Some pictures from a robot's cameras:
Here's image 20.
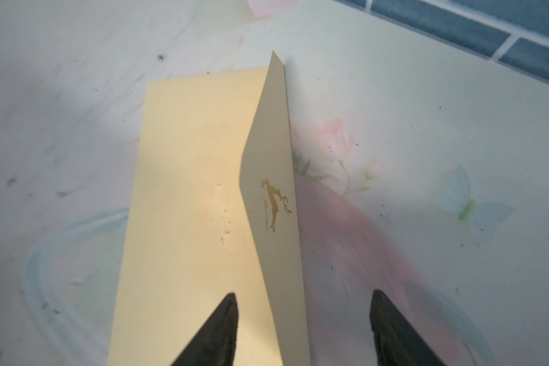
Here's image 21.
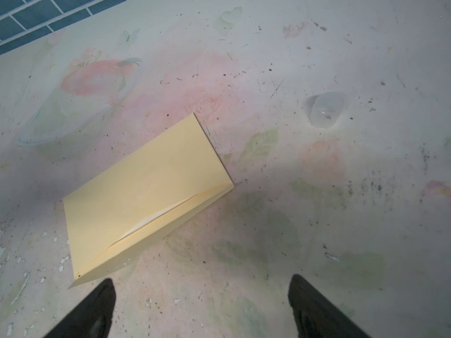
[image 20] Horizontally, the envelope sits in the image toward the left.
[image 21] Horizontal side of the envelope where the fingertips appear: right
